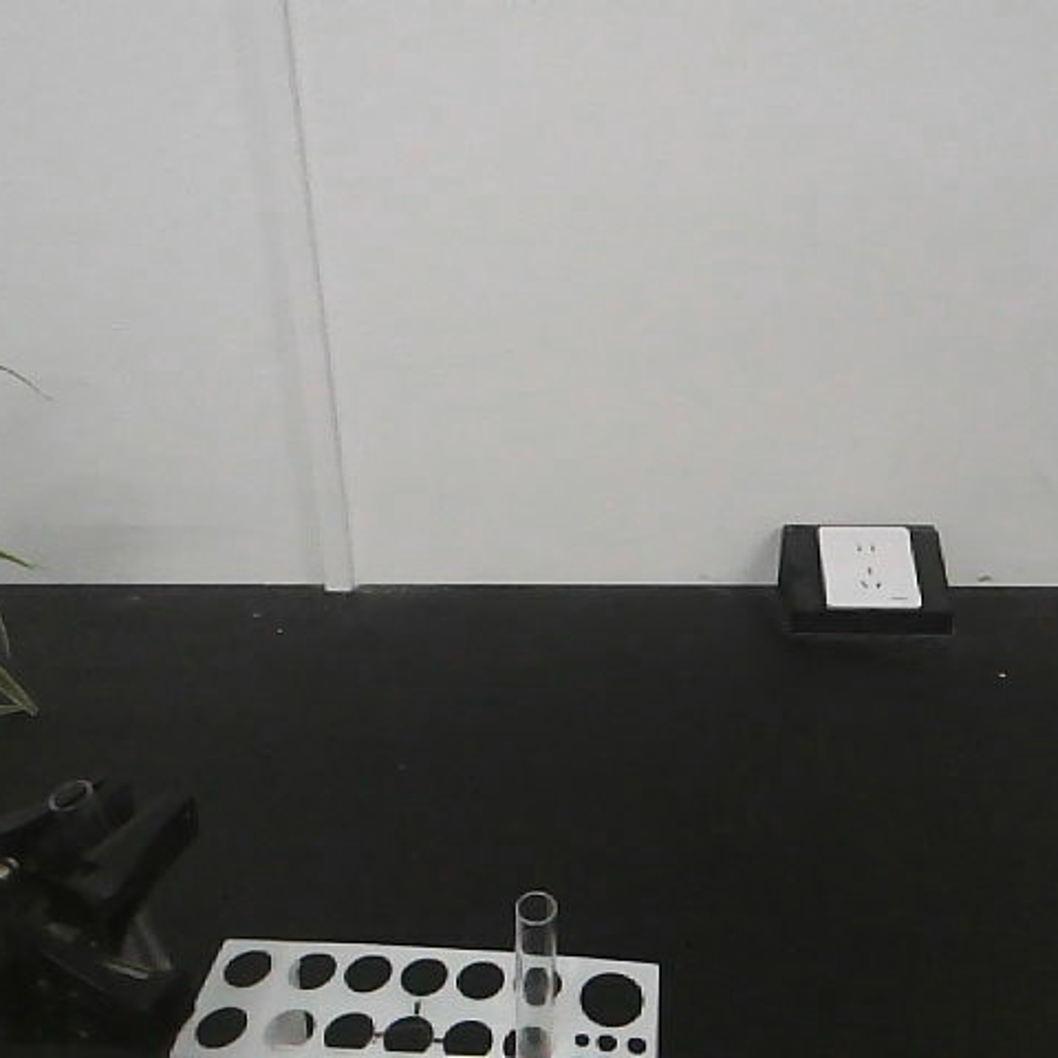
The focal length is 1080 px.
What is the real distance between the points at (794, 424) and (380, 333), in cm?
38.6
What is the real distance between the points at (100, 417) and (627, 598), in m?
0.525
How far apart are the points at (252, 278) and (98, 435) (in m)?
0.224
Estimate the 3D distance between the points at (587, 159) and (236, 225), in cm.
31.0
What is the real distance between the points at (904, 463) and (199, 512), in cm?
68.0
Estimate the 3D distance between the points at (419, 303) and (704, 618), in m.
0.389
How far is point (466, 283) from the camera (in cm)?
95.6
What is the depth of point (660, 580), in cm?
107.7
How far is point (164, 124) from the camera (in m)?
0.906
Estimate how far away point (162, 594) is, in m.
1.086
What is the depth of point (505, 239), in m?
0.939
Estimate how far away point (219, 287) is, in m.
0.967
